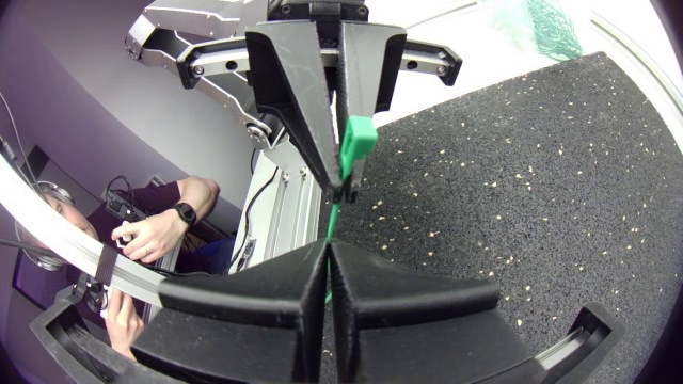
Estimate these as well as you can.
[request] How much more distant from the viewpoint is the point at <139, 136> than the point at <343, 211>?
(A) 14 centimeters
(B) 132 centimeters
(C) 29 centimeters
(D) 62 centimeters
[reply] (D) 62 centimeters
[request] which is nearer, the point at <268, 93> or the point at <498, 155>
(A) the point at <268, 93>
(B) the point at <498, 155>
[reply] (A) the point at <268, 93>
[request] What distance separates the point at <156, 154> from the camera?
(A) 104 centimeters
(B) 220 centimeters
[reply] (A) 104 centimeters
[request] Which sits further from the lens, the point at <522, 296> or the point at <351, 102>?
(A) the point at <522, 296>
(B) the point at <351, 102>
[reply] (A) the point at <522, 296>
